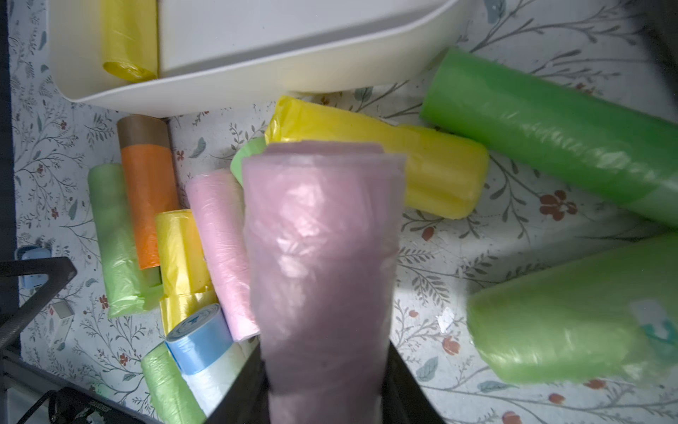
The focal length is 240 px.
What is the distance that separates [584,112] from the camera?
123mm

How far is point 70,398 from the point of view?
13.85 inches

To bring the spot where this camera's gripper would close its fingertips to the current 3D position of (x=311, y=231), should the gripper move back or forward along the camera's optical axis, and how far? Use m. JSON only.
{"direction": "back", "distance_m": 0.039}

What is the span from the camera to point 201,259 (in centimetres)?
22.0

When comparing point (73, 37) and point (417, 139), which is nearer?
point (417, 139)

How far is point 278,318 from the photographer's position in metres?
0.063

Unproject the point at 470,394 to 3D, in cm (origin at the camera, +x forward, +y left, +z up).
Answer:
(17.7, -10.6, -12.9)

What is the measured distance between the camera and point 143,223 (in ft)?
0.790

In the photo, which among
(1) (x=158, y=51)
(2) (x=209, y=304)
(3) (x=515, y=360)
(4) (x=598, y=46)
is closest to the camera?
(3) (x=515, y=360)

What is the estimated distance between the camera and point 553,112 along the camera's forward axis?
0.127m

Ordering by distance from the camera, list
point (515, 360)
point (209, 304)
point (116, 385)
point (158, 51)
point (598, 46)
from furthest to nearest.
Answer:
point (116, 385), point (158, 51), point (209, 304), point (598, 46), point (515, 360)

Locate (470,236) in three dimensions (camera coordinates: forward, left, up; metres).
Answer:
(0.174, -0.105, -0.020)

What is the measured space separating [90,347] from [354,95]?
478mm

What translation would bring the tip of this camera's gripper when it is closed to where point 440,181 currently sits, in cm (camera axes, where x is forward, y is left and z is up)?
(4.6, -6.6, 6.6)

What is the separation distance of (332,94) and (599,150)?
0.568 ft

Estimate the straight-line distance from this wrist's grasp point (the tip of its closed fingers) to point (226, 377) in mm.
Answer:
146

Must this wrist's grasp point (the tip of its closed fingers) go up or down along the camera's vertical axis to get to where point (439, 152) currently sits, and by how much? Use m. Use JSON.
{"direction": "up", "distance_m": 0.082}

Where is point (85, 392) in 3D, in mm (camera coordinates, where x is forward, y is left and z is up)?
(351, 358, -254)

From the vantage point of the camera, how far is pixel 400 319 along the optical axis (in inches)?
7.58

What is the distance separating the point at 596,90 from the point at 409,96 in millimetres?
112

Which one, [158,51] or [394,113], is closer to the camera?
[394,113]

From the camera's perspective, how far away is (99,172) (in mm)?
252

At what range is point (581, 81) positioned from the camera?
0.494ft

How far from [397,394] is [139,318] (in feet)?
1.204

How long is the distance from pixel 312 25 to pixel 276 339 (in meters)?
0.232

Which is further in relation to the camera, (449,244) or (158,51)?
(158,51)

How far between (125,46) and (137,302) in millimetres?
244
